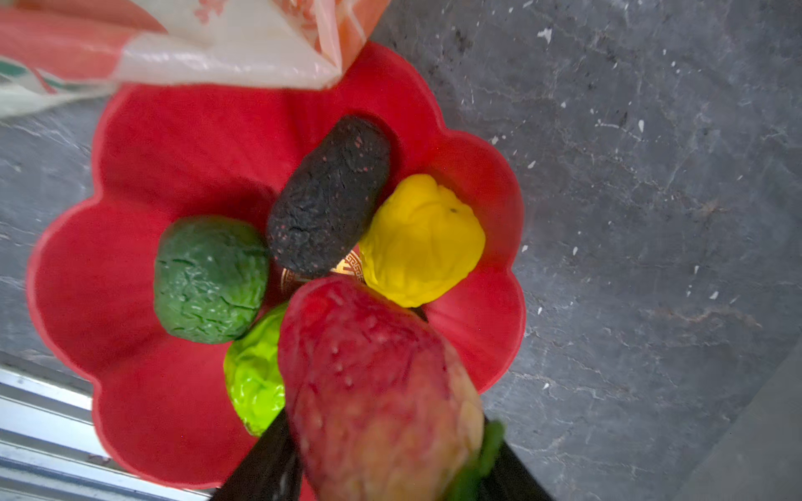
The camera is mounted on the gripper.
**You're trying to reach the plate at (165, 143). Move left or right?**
Left

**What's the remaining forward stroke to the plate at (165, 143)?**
7.9 cm

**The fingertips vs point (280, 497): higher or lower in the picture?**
Higher

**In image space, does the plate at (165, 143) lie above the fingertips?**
Yes

